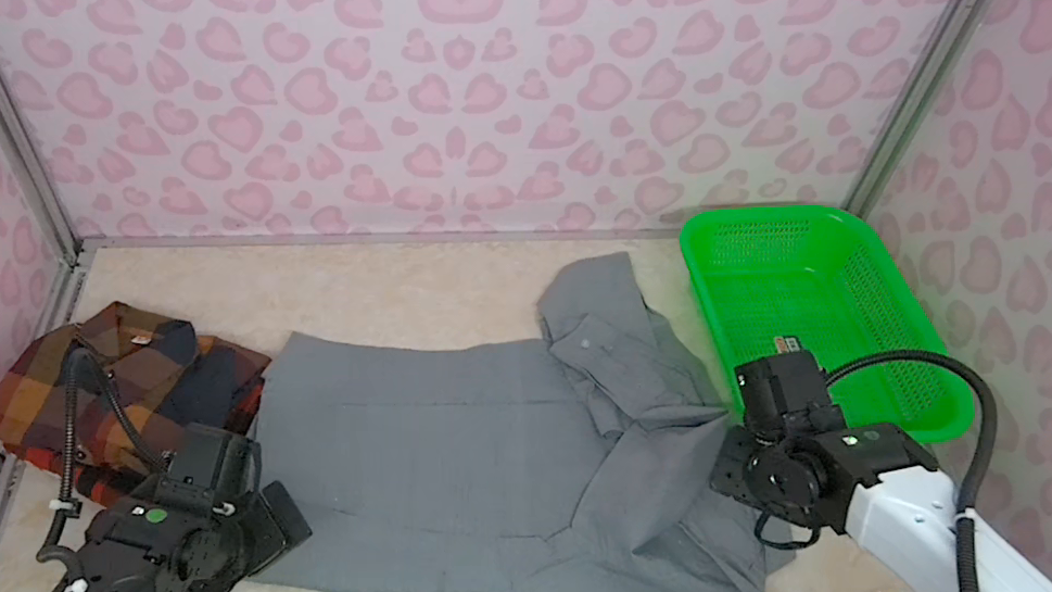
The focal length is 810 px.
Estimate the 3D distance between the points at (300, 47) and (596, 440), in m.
0.612
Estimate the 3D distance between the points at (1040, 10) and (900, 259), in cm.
35.9
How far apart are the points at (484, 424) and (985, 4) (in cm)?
76.6
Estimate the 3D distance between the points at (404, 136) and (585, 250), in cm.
32.4
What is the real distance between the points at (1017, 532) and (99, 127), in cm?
124.0
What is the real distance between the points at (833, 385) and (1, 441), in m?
0.908
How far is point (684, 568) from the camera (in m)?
0.888
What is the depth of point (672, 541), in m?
0.905
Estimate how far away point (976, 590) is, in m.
0.470
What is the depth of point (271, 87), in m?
1.070
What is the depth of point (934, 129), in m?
1.059
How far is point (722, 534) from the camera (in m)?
0.915
